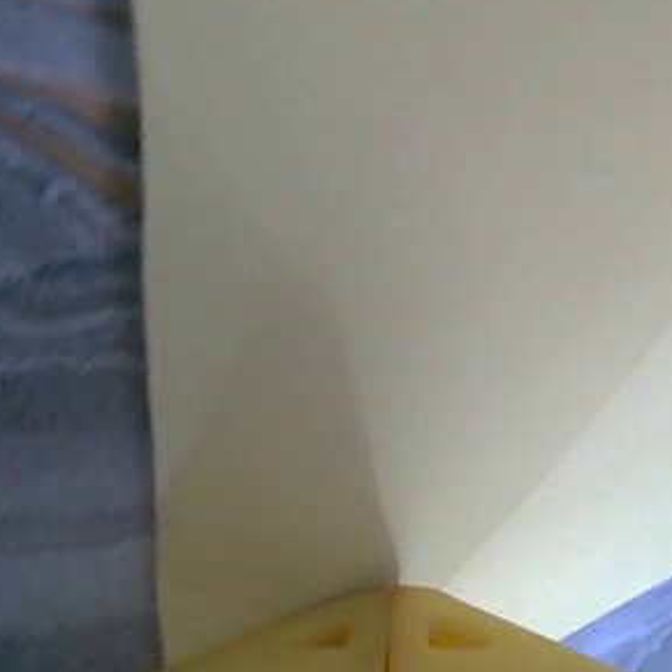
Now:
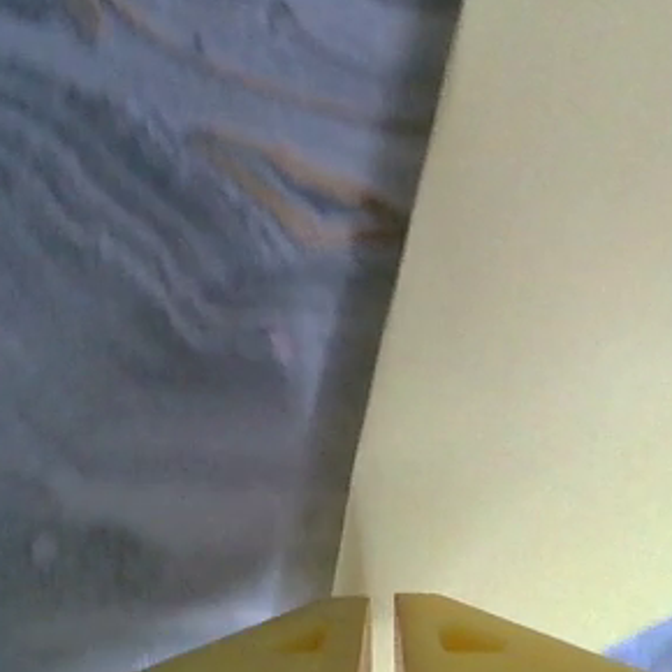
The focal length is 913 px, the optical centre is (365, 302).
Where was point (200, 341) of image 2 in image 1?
[4, 365]
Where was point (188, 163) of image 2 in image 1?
out of view
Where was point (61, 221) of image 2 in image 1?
out of view
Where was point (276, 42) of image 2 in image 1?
out of view
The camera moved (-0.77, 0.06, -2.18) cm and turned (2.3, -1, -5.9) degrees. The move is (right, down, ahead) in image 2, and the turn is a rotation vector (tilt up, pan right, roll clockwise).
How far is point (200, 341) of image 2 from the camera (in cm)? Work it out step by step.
Match in image 1: (4, 365)
Lens distortion: small
Without the rotation = (4, 365) rotated by (-2.3, 1, 5.9) degrees = (15, 365)
Parallax in x = 15 − 200 = -185 px
Pixels from centre = 15 − 365 = -350 px
Depth = (focal length × move right − pixels from centre × move ahead) ÷ parallax = (913 × (-0.77) − (-350) × (-2.18)) ÷ (-185) = (-703.01 − 763) ÷ (-185) = -1466.01 ÷ (-185) = 7.9 cm
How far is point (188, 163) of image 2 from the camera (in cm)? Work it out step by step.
Match in image 1: out of view, so can't triangulate
Estimated depth ≈ 7.0 cm
